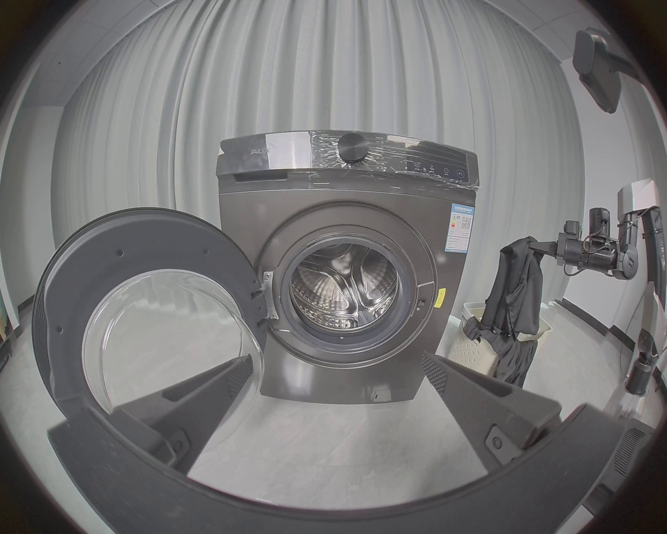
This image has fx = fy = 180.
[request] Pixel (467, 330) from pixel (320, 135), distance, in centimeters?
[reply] approximately 73.2 centimetres
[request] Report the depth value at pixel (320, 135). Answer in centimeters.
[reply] approximately 31.4 centimetres
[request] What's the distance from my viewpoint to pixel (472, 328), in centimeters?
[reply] approximately 50.9 centimetres
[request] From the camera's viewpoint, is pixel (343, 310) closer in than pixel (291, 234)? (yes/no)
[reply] no
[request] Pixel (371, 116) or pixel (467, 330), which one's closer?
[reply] pixel (467, 330)
